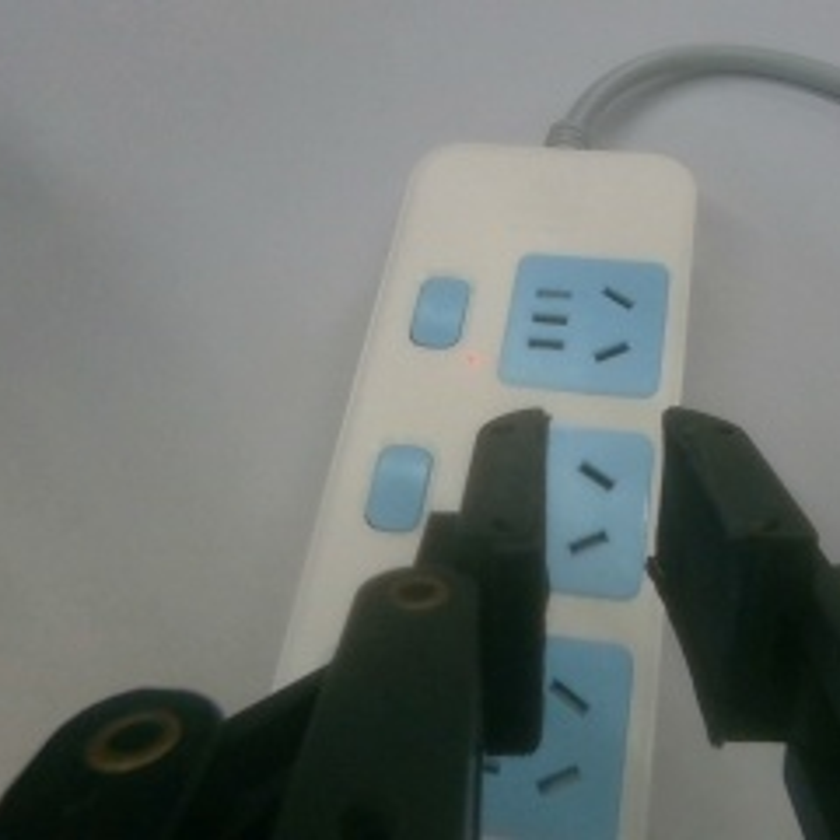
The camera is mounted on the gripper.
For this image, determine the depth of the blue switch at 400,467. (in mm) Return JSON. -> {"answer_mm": 156}
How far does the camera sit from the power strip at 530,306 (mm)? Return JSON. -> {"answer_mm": 168}
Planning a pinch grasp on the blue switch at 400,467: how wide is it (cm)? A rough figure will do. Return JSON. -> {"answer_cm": 1}
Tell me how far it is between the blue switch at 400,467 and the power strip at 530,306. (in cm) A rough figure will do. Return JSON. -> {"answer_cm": 5}
